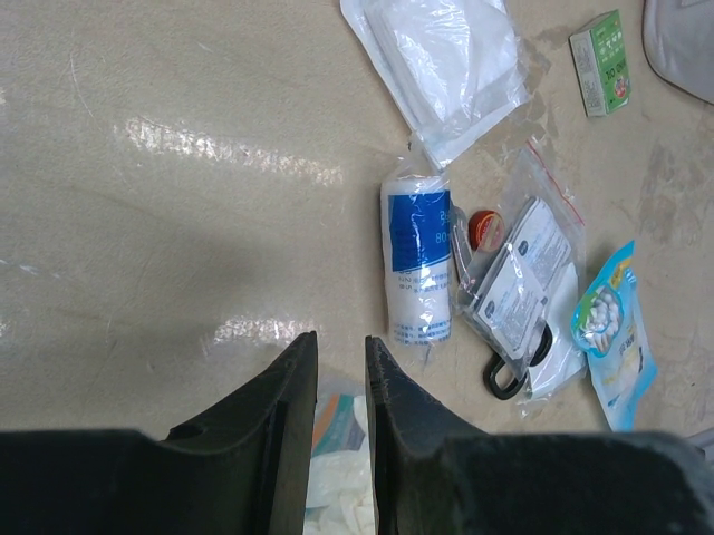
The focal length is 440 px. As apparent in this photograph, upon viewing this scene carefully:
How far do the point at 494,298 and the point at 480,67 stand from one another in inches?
4.96

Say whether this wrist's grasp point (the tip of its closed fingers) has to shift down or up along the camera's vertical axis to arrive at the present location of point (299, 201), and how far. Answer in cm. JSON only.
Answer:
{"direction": "up", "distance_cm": 5.6}

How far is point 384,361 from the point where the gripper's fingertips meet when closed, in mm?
36

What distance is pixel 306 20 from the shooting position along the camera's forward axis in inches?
7.39

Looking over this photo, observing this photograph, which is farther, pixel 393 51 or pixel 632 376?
pixel 632 376

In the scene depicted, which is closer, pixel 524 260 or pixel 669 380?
pixel 524 260

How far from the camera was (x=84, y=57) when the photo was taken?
0.484 ft

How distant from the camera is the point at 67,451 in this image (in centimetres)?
3.2

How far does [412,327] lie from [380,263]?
0.04 meters

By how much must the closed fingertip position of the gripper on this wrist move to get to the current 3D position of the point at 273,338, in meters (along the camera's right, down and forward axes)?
(-0.033, 0.007, 0.052)

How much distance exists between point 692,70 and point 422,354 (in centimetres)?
31.1

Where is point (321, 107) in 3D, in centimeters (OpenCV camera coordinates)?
(-1.9, -7.4, 19.7)

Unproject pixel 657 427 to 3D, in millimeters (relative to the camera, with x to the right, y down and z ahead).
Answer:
(306, 163, 448)

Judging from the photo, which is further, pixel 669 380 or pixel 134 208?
pixel 669 380

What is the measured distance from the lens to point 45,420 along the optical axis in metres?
0.16

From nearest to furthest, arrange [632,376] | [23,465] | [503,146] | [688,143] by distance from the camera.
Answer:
1. [23,465]
2. [503,146]
3. [632,376]
4. [688,143]

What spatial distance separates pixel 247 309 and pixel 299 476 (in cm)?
9.1

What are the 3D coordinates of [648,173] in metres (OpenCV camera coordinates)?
(0.242, -0.083, 0.365)

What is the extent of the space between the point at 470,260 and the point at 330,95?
0.405ft

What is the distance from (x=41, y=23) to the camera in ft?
0.46

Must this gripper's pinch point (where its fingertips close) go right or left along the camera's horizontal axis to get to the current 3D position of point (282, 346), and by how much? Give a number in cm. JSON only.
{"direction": "left", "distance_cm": 3.0}

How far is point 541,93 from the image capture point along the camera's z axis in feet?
0.91

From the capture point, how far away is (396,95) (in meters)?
0.21

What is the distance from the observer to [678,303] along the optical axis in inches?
17.15

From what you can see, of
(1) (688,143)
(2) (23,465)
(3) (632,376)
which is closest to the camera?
(2) (23,465)

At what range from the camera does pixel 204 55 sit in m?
0.17

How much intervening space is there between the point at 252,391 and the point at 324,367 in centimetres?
12.6
